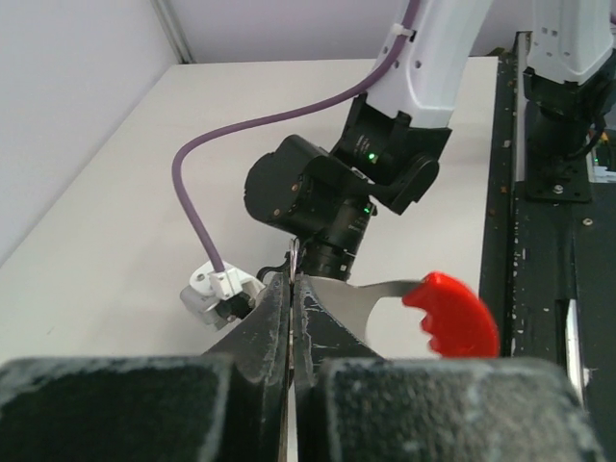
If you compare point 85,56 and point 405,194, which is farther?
point 85,56

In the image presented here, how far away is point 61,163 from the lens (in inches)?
29.01

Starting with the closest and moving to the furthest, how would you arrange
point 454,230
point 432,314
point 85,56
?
1. point 432,314
2. point 454,230
3. point 85,56

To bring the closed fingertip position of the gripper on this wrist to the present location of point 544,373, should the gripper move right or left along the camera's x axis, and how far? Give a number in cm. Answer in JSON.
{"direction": "right", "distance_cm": 2.5}

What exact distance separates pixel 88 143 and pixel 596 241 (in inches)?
32.84

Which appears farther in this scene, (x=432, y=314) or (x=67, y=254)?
(x=67, y=254)

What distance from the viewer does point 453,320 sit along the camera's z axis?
166 mm

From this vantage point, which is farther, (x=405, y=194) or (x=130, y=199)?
(x=130, y=199)

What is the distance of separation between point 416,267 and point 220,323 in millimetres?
286

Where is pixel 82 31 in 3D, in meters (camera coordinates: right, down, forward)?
(-0.415, -0.367, 0.744)

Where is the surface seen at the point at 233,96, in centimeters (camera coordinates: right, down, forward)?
(-15.0, -26.9, 82.5)

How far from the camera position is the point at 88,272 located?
1.980ft

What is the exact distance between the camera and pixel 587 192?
1.674 feet

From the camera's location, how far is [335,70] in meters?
0.806

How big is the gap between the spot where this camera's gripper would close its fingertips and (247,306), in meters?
0.159

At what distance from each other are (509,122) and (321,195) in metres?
0.456

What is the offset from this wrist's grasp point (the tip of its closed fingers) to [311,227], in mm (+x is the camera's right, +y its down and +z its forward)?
(8, -21, 167)

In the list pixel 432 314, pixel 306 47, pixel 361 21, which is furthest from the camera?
pixel 306 47

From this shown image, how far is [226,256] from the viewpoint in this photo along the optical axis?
0.570 metres

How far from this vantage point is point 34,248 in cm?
65.9

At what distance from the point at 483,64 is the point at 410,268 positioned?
451 mm

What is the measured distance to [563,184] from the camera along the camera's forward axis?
522 millimetres

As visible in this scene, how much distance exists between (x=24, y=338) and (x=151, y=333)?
0.193m

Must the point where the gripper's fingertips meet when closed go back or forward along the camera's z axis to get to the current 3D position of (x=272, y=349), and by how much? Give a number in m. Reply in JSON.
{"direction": "back", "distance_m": 0.068}

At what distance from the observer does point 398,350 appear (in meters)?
0.443

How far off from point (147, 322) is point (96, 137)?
46.2 centimetres

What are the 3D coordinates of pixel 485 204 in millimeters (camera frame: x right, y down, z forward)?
(232, -34, 545)
